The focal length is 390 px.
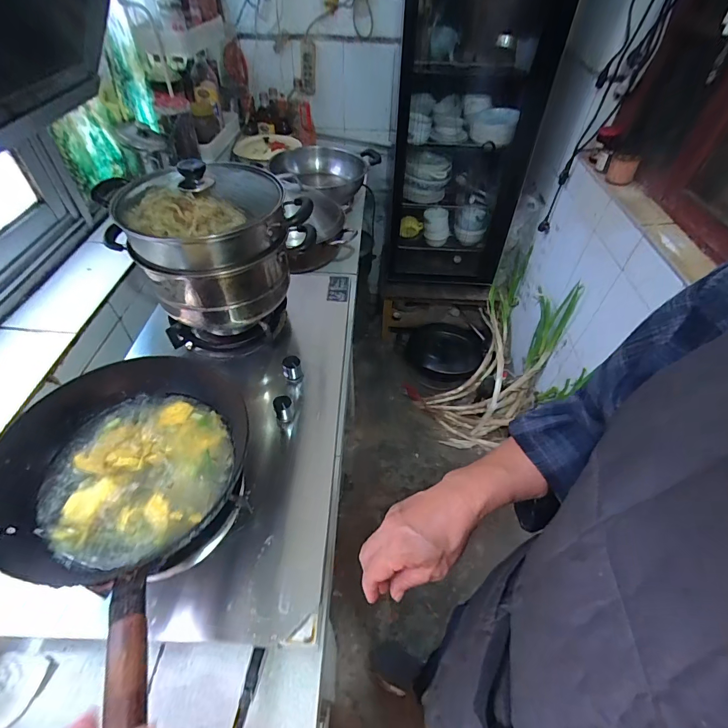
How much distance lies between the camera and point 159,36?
41.21 inches

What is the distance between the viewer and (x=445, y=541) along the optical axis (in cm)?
39.1

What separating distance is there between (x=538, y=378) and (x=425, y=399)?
0.490 m

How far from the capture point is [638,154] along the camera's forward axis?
102.2 centimetres

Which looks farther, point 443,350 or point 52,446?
point 443,350

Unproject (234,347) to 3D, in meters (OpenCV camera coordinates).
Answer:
(-0.259, -0.032, 0.780)

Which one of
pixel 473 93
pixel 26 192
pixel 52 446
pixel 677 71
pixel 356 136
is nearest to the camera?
pixel 52 446

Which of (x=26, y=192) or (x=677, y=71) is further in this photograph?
(x=677, y=71)

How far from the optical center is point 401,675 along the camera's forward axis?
1.120 m

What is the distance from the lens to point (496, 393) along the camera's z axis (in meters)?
1.552

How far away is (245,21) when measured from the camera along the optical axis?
1.457 m

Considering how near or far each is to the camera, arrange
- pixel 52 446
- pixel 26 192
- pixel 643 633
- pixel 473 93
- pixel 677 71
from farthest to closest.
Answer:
1. pixel 473 93
2. pixel 677 71
3. pixel 26 192
4. pixel 52 446
5. pixel 643 633

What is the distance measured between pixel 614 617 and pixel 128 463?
55.0 cm

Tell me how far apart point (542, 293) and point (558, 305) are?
6.6cm

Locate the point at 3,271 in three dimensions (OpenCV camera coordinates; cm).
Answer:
(-67.1, -17.3, 72.4)

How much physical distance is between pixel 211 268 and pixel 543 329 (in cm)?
115.0

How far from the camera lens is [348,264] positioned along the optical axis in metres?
1.129

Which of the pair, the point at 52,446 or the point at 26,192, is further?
the point at 26,192

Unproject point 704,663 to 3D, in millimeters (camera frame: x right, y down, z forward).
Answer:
(133, 116, 152)

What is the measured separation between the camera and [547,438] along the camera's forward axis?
41.6 centimetres

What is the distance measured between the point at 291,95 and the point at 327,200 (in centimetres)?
75.4

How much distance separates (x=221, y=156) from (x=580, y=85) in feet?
4.000

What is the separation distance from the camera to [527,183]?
1.527 m
